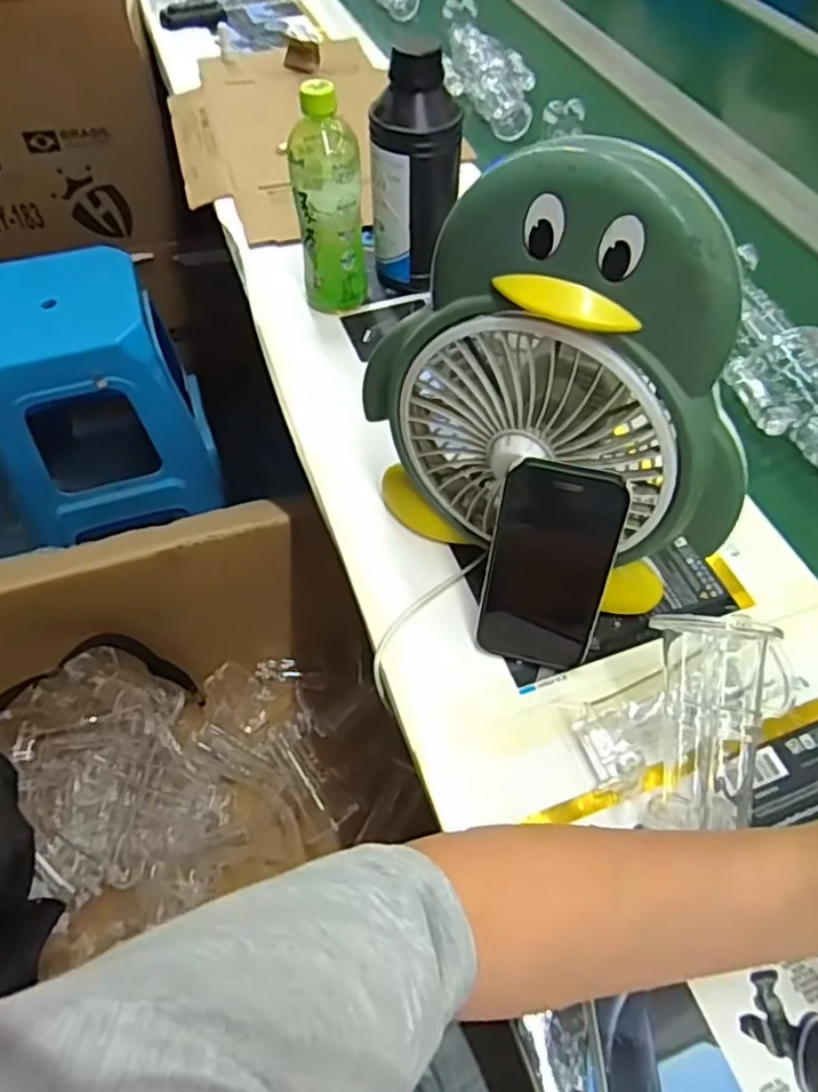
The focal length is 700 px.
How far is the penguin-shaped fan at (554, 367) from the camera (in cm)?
44.9
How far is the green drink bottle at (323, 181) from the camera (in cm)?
66.4
